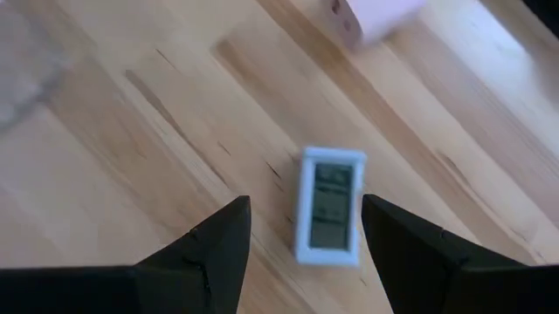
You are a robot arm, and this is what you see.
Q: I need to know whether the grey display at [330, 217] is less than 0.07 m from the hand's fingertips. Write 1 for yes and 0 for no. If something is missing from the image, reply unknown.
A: 1
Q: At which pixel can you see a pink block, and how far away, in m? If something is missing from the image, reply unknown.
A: [376, 17], 0.150 m
